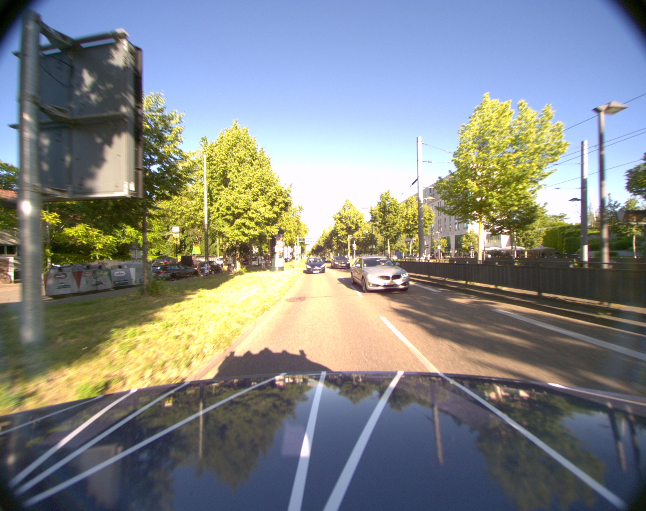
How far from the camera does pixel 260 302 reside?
780 centimetres

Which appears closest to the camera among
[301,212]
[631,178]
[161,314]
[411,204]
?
[161,314]

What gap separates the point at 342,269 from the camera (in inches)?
994

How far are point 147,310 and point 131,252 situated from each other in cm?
2989

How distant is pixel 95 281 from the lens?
423 inches

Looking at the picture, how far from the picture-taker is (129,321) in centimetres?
540

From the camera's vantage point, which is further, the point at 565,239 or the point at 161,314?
the point at 565,239

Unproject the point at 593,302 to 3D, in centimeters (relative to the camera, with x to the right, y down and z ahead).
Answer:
(605, 99, 510)

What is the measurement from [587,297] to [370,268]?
703 cm

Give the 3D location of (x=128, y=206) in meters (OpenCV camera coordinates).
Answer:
(-3.34, -0.88, 3.86)

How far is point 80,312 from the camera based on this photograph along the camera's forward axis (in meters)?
6.35

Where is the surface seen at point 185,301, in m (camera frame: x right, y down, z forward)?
(-4.93, 1.53, 8.06)

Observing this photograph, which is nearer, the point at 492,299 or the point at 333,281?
the point at 492,299

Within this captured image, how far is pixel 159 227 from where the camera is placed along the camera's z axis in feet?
89.7

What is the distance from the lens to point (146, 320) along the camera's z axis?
18.0 ft

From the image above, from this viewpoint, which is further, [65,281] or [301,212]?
[301,212]

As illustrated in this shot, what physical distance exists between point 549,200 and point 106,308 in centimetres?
2806

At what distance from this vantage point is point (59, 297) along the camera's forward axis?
9.99 metres

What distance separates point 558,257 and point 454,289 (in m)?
14.5

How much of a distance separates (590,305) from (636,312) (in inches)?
29.3

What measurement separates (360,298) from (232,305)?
15.5 ft

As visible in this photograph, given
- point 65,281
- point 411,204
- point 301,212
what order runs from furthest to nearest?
point 301,212
point 411,204
point 65,281

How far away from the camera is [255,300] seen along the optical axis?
25.9 feet
